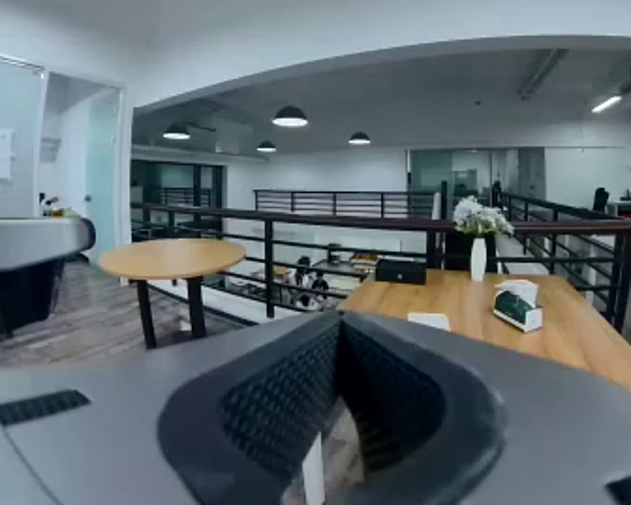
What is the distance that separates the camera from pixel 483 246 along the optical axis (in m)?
1.260

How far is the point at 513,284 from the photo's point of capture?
2.873ft

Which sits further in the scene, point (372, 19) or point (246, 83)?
point (246, 83)

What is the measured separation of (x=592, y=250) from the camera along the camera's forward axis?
191.9 cm

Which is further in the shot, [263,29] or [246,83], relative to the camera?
[246,83]

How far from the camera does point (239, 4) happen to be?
6.512 feet

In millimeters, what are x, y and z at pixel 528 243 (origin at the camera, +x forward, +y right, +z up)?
(4000, 3482, -18)

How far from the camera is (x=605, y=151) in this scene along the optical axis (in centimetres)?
432.1

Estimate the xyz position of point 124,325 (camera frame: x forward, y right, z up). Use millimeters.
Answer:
(2443, -1723, -737)

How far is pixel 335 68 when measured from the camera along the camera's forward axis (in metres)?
1.877

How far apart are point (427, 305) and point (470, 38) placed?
159.0 cm

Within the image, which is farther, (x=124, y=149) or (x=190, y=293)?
(x=124, y=149)

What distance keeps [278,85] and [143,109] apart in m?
3.482

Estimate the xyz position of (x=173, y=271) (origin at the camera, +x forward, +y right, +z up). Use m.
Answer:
(1.595, -0.807, -0.132)

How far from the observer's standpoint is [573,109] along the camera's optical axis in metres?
4.436

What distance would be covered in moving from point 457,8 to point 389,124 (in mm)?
5704

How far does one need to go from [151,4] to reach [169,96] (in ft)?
5.076

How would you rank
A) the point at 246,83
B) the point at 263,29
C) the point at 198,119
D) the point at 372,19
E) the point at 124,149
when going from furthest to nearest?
the point at 198,119 → the point at 124,149 → the point at 246,83 → the point at 263,29 → the point at 372,19

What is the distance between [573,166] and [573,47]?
5.727 m

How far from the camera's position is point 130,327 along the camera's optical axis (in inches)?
95.99

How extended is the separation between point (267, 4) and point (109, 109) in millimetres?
2434

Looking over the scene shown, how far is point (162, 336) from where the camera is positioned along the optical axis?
2.316 metres

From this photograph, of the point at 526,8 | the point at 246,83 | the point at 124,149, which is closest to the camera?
the point at 526,8
